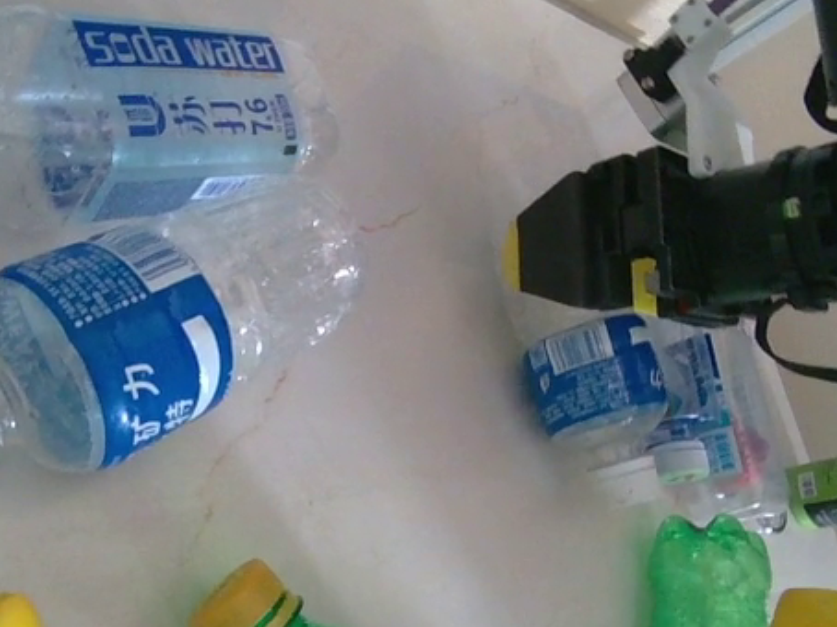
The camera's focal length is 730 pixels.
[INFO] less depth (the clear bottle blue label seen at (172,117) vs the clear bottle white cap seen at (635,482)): The clear bottle blue label
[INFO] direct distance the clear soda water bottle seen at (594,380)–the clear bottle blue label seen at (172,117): 21.9 cm
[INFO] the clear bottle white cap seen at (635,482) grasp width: 4.3 cm
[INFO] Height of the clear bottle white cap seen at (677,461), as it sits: 4.3 cm
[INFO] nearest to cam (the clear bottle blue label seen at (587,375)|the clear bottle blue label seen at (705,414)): The clear bottle blue label seen at (587,375)
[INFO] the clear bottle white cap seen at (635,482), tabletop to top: 2.6 cm
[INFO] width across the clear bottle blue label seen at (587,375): 6.3 cm
